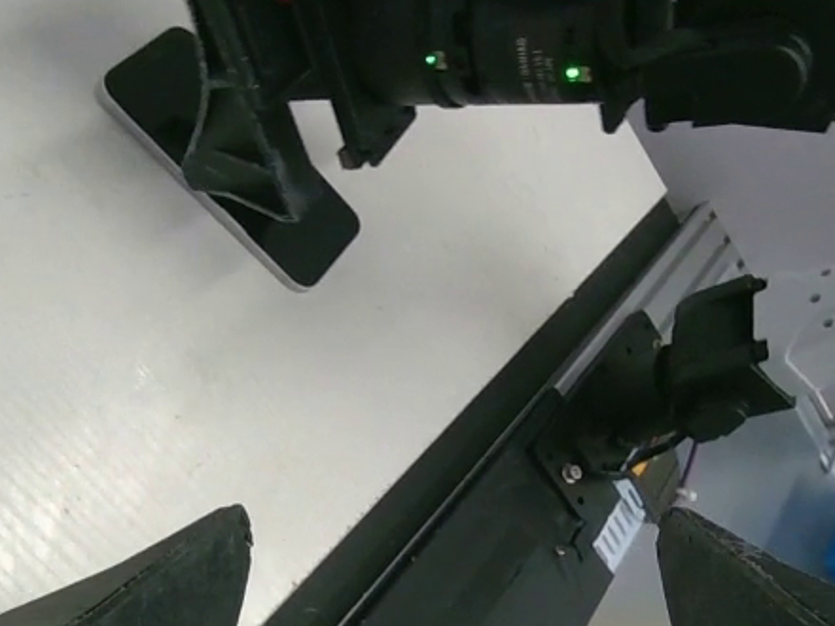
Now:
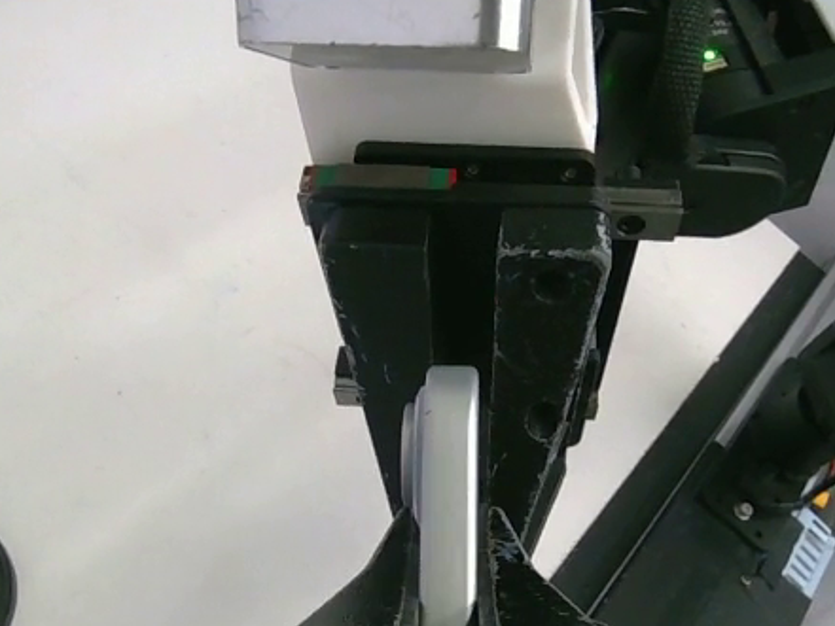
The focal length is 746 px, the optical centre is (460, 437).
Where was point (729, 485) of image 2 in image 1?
[563, 442]
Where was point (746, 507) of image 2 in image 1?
[575, 470]
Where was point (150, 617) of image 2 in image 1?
out of view
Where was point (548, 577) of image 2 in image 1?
[351, 526]
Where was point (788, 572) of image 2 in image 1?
[599, 543]
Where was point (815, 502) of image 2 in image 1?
[633, 470]
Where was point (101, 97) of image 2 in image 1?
out of view
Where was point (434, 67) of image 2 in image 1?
out of view
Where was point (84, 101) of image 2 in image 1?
out of view
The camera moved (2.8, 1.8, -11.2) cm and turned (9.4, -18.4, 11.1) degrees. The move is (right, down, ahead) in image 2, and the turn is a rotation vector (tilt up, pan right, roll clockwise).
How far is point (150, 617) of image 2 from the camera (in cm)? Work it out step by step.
In image 1: out of view, so can't triangulate
Estimated depth ~ 41.5 cm
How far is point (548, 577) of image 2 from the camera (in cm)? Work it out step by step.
In image 1: (351, 526)
Lens distortion: small
Without the rotation = (351, 526) rotated by (-9.4, 18.4, -11.1) degrees = (625, 652)
Parallax in x = 625 - 548 = 77 px
Pixels from centre = 625 - 460 = 165 px
Depth = (focal length * move right - pixels from centre * move ahead) / parallax = (746 * 2.8 - 165 * (-11.2)) / 77 = (2088.8 - (-1848)) / 77 = 3936.8 / 77 = 51.1 cm
